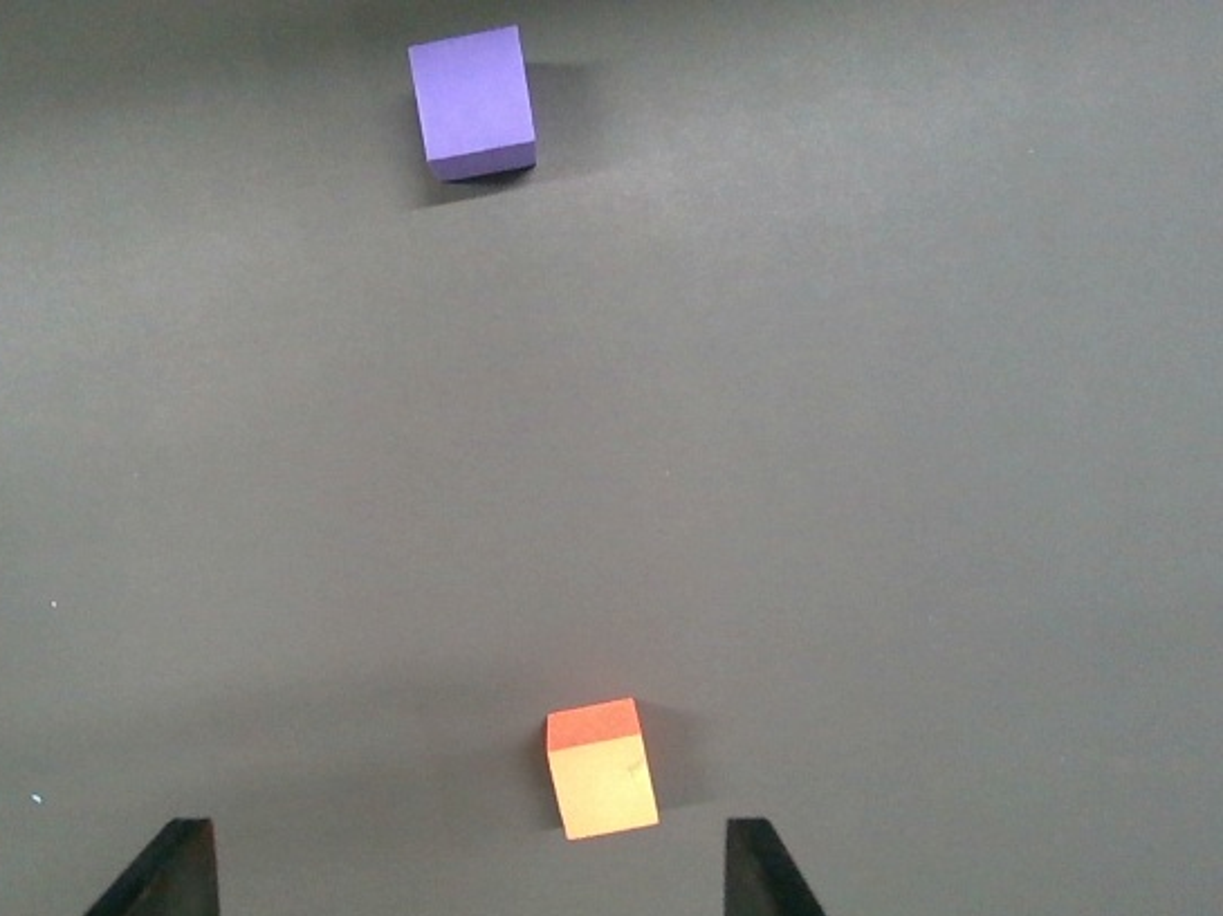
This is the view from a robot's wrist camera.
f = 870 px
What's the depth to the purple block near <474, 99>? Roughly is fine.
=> 48 centimetres
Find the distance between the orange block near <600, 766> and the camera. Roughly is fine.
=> 55 centimetres
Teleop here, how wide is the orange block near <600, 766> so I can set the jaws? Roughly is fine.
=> 6 centimetres
